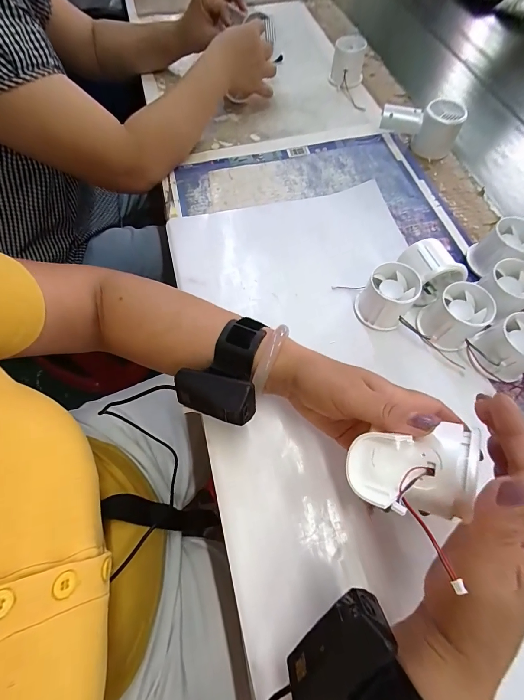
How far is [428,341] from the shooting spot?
1.142 feet

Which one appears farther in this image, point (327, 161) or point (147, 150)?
point (327, 161)

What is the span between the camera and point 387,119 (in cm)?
47.3

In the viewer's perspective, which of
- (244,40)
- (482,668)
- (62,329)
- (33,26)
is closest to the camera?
(482,668)

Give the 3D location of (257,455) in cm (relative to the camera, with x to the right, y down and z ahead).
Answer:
(-0.4, 9.8, 30.1)

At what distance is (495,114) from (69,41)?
1.174 metres

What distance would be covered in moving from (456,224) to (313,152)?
0.231 metres

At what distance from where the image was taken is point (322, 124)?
51.5 cm

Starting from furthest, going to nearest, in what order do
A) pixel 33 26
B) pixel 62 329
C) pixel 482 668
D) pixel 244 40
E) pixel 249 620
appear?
pixel 244 40 → pixel 33 26 → pixel 62 329 → pixel 249 620 → pixel 482 668

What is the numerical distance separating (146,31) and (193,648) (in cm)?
87.8

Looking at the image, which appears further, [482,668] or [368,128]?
[368,128]

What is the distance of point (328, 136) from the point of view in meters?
0.507

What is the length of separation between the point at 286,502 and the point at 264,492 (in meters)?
0.022

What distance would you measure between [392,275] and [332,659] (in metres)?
0.316

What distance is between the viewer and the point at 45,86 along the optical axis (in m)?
0.345

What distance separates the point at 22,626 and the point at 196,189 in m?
0.460

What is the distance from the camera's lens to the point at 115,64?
581 millimetres

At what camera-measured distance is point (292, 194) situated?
45.0cm

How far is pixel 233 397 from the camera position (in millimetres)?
249

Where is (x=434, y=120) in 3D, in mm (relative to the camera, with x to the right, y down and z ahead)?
(239, -318, 449)

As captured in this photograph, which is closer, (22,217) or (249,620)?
(249,620)

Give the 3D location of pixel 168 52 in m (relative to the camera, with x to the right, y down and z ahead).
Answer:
(-0.158, -0.503, 0.549)

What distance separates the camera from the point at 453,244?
16.45 inches
